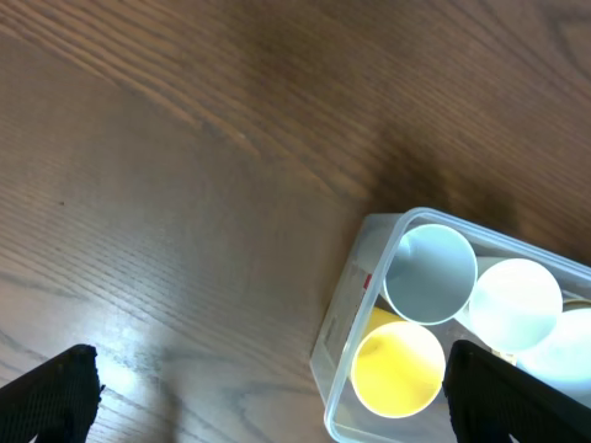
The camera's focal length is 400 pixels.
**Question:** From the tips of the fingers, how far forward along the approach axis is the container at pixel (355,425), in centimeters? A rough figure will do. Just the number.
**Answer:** 14

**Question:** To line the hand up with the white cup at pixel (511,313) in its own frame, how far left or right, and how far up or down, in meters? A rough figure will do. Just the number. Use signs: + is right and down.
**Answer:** [0.20, 0.13]

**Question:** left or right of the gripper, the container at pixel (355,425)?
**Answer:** right

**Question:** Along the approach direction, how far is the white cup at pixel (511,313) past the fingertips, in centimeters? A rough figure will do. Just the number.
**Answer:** 18

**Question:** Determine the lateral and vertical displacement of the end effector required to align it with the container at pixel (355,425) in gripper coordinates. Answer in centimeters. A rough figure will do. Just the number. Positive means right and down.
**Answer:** [7, 21]

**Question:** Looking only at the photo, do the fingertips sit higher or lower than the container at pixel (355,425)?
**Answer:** higher

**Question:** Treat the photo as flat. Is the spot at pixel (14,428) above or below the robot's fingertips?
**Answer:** below

